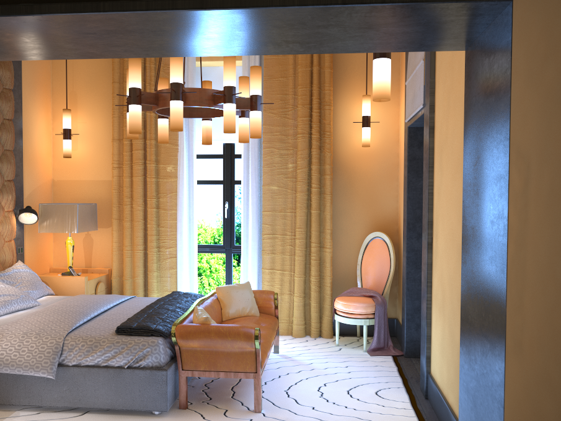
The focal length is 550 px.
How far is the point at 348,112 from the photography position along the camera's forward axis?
5.97m

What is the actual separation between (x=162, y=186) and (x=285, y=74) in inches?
70.9

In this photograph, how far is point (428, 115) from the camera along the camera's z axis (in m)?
4.09

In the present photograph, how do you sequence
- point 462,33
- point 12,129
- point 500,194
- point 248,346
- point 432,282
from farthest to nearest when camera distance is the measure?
point 12,129 → point 432,282 → point 248,346 → point 462,33 → point 500,194

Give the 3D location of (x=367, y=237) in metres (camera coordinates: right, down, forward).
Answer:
(0.92, 0.28, 5.87)

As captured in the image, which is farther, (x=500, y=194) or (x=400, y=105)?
(x=400, y=105)

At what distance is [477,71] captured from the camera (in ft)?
6.92

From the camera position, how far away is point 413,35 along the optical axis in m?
2.08

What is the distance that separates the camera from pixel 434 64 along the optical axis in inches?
160

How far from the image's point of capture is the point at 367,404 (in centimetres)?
396

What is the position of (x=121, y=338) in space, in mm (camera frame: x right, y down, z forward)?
(-1099, 881, 3757)

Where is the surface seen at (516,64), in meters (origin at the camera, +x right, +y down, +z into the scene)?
(0.71, -0.44, 1.68)

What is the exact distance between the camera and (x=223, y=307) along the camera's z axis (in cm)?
497

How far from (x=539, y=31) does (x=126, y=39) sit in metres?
1.45

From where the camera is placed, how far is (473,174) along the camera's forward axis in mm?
2137

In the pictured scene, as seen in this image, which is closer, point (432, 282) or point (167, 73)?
point (432, 282)

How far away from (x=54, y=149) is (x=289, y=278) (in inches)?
121

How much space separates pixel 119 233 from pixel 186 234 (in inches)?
29.4

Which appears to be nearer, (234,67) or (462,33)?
(462,33)

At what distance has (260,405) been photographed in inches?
149

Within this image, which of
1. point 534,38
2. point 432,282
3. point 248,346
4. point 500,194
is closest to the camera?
point 534,38

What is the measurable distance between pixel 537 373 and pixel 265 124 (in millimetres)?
4696

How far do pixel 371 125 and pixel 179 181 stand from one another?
2168 mm
